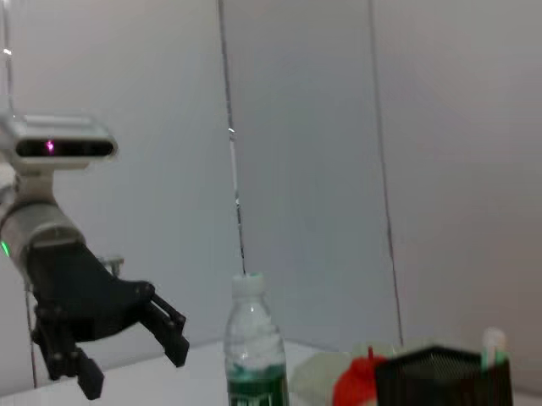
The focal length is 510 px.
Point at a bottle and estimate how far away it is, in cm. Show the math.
Location: (253, 347)
Endpoints: (224, 342), (282, 339)
Size in the image = sqrt((282 - 224)**2 + (342 - 339)**2) = 58 px
Actual size ~ 5.7 cm
Depth = focal length * actual size / size in the image = 510 * 5.7 / 58 = 50.1 cm
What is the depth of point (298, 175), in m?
0.908
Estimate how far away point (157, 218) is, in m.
0.985
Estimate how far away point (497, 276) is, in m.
0.598
